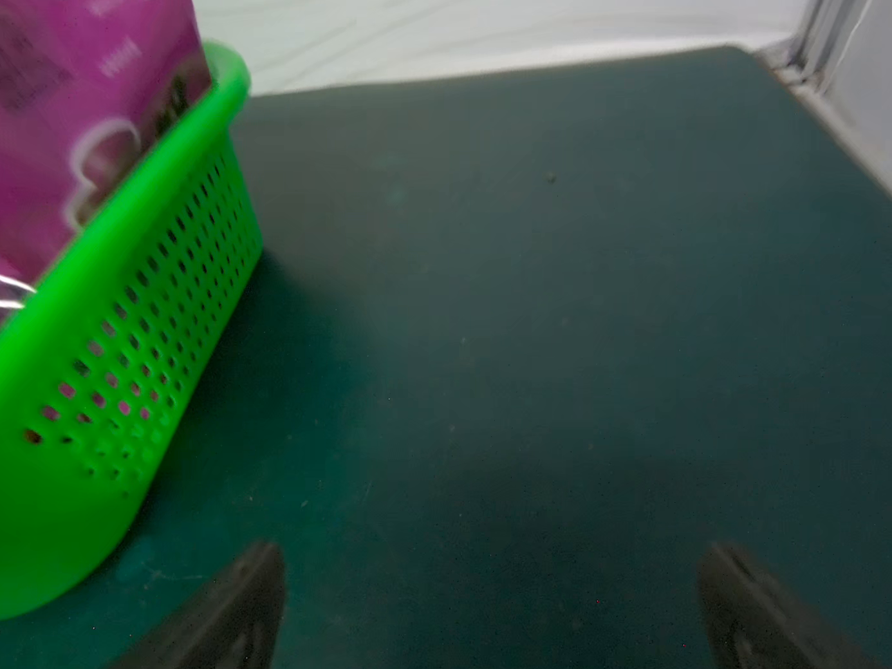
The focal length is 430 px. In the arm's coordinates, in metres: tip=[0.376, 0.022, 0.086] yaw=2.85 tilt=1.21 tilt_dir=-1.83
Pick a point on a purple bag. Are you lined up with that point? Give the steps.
Purple bag: pixel (29, 64)
Where the gripper would land if lowered vertically: (496, 635)
Gap right in the picture ≈ -0.133 m
Gap up in the picture ≈ 0.113 m
Picture right, in the arm's axes = (cos(yaw), sin(yaw)) = (cos(2.85), sin(2.85)) = (-0.958, 0.287)
Picture up, in the arm's axes = (-sin(yaw), cos(yaw)) = (-0.287, -0.958)
Move = gap right × picture right + gap up × picture up = -0.133 × (-0.958, 0.287) + 0.113 × (-0.287, -0.958) = (0.095, -0.146) m
Goal = tip + move = (0.376, 0.022) + (0.095, -0.146) = (0.471, -0.124) m
Length of the move = √(0.095² + (-0.146)²) = 0.174 m
Lined up (within 0.02 m)? 0.174 ≥ 0.02, so no
